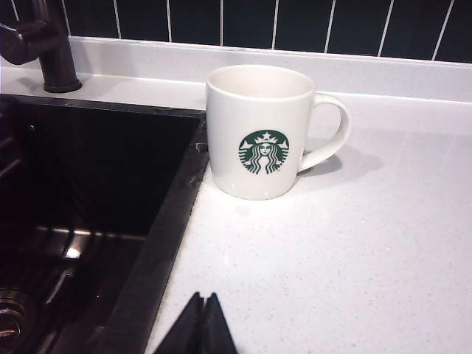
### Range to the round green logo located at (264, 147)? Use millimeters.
It's 253 mm away.

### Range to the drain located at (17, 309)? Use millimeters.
It's 412 mm away.

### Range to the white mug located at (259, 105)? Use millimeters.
It's 233 mm away.

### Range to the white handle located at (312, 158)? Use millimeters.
It's 306 mm away.

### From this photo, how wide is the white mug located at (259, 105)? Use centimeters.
I'd estimate 12.3 cm.

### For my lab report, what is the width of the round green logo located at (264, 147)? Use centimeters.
Somewhere near 3.8 cm.

